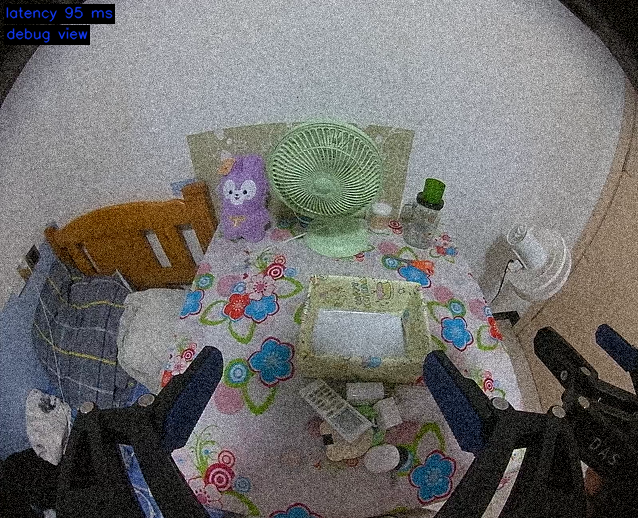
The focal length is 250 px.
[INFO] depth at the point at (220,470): 10.8 in
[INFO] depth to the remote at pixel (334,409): 12.9 in
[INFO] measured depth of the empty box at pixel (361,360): 12.5 in
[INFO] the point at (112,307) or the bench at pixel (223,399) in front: The bench at pixel (223,399)
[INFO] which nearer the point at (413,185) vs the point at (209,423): The point at (209,423)
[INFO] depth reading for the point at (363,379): 14.7 in
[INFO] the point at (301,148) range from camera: 14.6 in
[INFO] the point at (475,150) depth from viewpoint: 21.4 in
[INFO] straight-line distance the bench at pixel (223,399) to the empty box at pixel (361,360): 9.7 in
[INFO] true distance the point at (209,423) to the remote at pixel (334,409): 8.4 in
